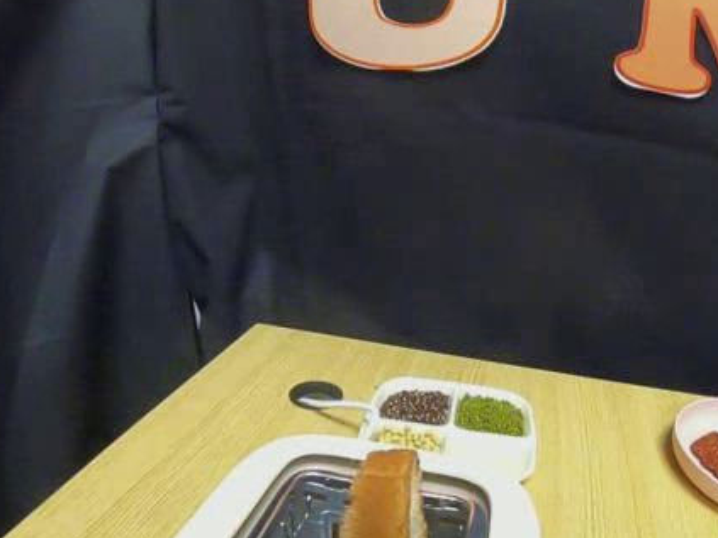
1. Camera-wise, pixel 180,179 or pixel 61,504, which is closer?
pixel 61,504
2. Depth comparison between pixel 228,43 and pixel 46,355: which is farther?
pixel 228,43
3. Depth of pixel 89,221 from the viewer?
about 0.740m
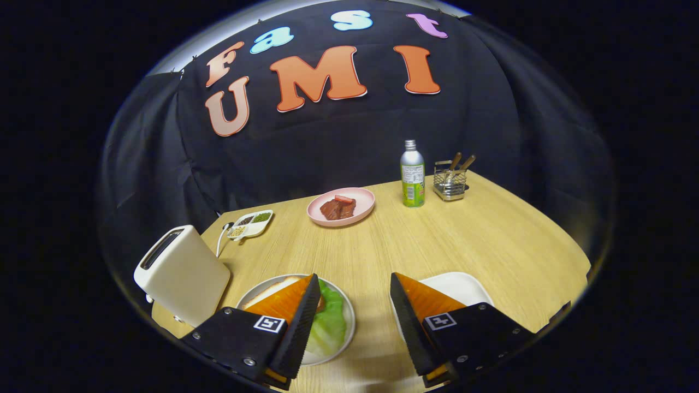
4. Camera-wise, the table seen at 436,245 or the greens seen at 331,322, which is closer?
the greens
5. Depth comparison between the bottle seen at 413,174 and pixel 367,278: which is farther?
the bottle seen at 413,174
6. Depth of the white tray seen at 459,286 from the viewer?
about 0.213m
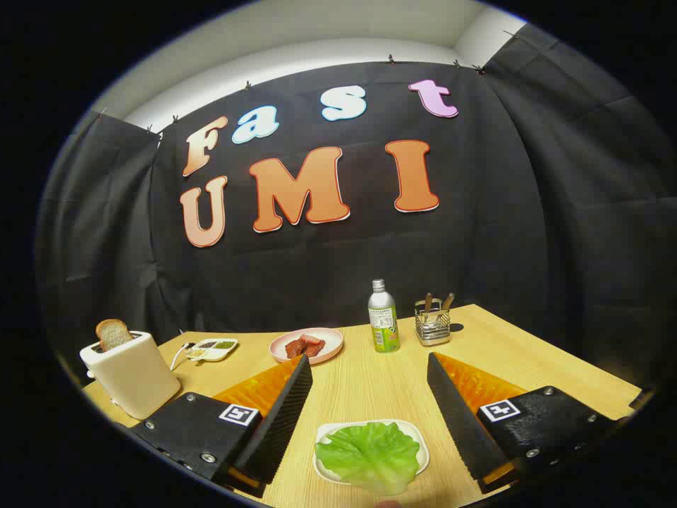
7. Camera-wise, the small white dish seen at 214,349 or the wooden table seen at 369,384, which is closer?
the wooden table
8. Depth comparison between the pink plate seen at 331,339 and pixel 335,293: which is farther?
pixel 335,293
9. Depth of pixel 238,398 from the viewer?
about 0.082m
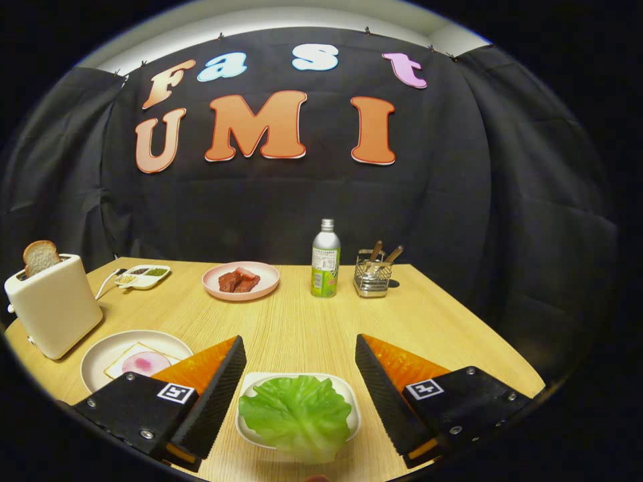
10. Camera-wise, pixel 386,321 or the green lettuce leaf seen at 297,414, which is closer?
the green lettuce leaf seen at 297,414
11. Depth comparison between the small divided dish seen at 143,275 and the small white tray seen at 353,399: which is farther?
the small divided dish
12. Depth of the wooden table seen at 301,322 from the viewer?
about 0.387m
